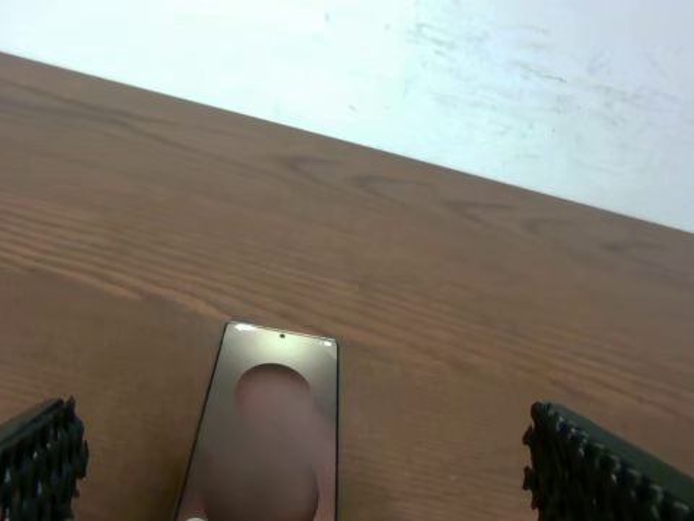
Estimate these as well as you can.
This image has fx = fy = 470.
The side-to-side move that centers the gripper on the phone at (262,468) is 2.8 centimetres to the left.
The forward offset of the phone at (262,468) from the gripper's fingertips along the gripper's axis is 10.4 centimetres.
